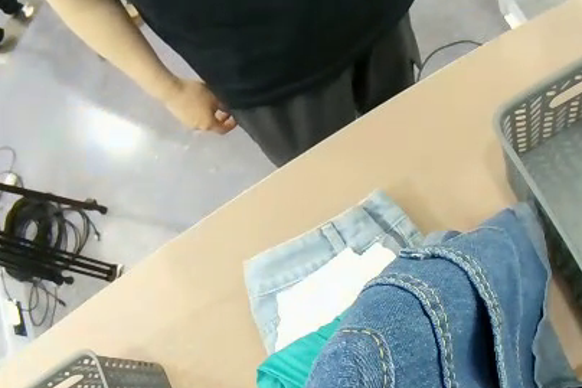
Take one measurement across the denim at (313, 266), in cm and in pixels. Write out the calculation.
Real span ≈ 18.7 cm
Edge pixels: (253, 311), (397, 205)
Apparent span = √((397 - 253)² + (311 - 205)²) = 179 px
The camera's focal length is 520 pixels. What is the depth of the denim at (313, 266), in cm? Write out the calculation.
Distance = focal length · real span / apparent span = 520 · 18.7 / 179 = 54.3 cm
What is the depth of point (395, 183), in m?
0.562
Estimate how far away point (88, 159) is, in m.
1.888
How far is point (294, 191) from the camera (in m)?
0.596
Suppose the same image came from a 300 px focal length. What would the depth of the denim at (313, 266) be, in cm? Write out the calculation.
Distance = focal length · real span / apparent span = 300 · 18.7 / 179 = 31.3 cm
